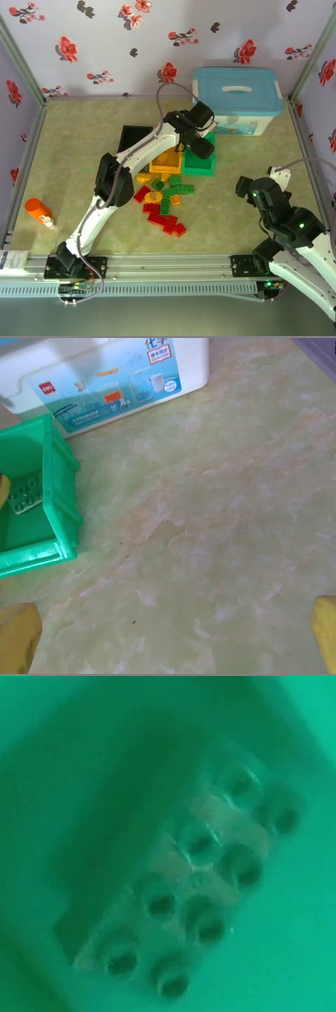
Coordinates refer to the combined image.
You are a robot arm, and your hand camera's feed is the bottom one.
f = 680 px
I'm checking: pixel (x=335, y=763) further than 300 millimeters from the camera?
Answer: no
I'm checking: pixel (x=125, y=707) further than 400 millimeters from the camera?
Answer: no
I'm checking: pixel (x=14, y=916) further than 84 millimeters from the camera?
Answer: yes
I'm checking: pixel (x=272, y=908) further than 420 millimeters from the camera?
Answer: no
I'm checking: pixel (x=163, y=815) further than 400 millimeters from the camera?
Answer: no
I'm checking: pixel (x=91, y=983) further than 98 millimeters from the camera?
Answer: yes
